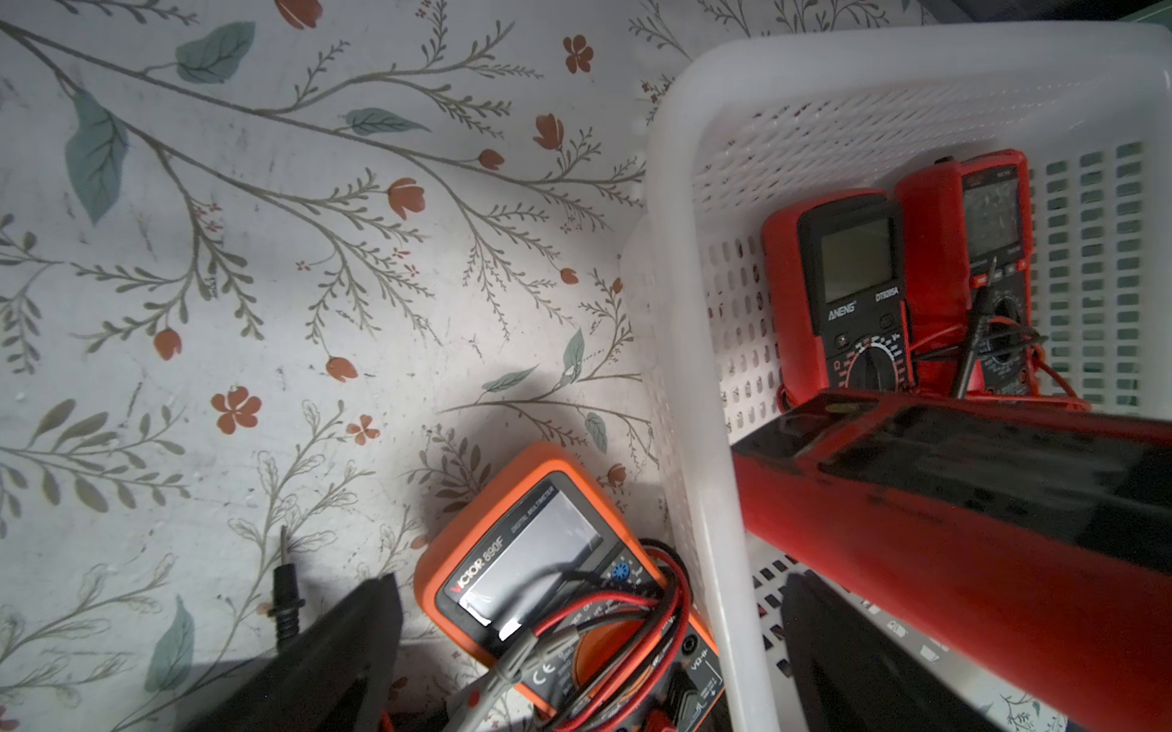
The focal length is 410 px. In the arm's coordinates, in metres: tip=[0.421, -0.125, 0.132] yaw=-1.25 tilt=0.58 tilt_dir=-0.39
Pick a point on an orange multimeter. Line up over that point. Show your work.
Orange multimeter: at (539, 542)
Where the gripper would land: (511, 492)
Error right in the image ≈ 0.012 m
Error up in the image ≈ -0.022 m
Image right, in the arm's axes = (cos(yaw), sin(yaw)) = (cos(-1.25), sin(-1.25)) = (0.315, -0.949)
Image up, in the arm's axes = (-sin(yaw), cos(yaw)) = (0.949, 0.315)
Move = error right · image right + error up · image up = 0.012 · (0.315, -0.949) + (-0.022) · (0.949, 0.315) = (-0.017, -0.018) m
New position = tip + move = (0.421, -0.125) + (-0.017, -0.018) = (0.404, -0.143) m
Distance to move = √((-0.017)² + (-0.018)²) = 0.025 m
Lined up before moving (within 0.02 m)? 0.025 ≥ 0.02, so no
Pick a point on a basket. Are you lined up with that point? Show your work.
Basket: at (787, 118)
Where the gripper would land: (511, 492)
Error right in the image ≈ 0.083 m
Error up in the image ≈ 0.127 m
Image right, in the arm's axes = (cos(yaw), sin(yaw)) = (cos(-1.25), sin(-1.25)) = (0.315, -0.949)
Image up, in the arm's axes = (-sin(yaw), cos(yaw)) = (0.949, 0.315)
Move = error right · image right + error up · image up = 0.083 · (0.315, -0.949) + 0.127 · (0.949, 0.315) = (0.147, -0.039) m
New position = tip + move = (0.421, -0.125) + (0.147, -0.039) = (0.568, -0.164) m
Distance to move = √(0.147² + (-0.039)²) = 0.152 m
Lined up (within 0.02 m)? 0.152 ≥ 0.02, so no
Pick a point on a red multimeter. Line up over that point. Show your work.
Red multimeter: at (832, 240)
Where the gripper would land: (511, 492)
Error right in the image ≈ 0.175 m
Error up in the image ≈ 0.108 m
Image right, in the arm's axes = (cos(yaw), sin(yaw)) = (cos(-1.25), sin(-1.25)) = (0.315, -0.949)
Image up, in the arm's axes = (-sin(yaw), cos(yaw)) = (0.949, 0.315)
Move = error right · image right + error up · image up = 0.175 · (0.315, -0.949) + 0.108 · (0.949, 0.315) = (0.158, -0.132) m
New position = tip + move = (0.421, -0.125) + (0.158, -0.132) = (0.579, -0.257) m
Distance to move = √(0.158² + (-0.132)²) = 0.206 m
Lined up before moving (within 0.02 m)? 0.206 ≥ 0.02, so no
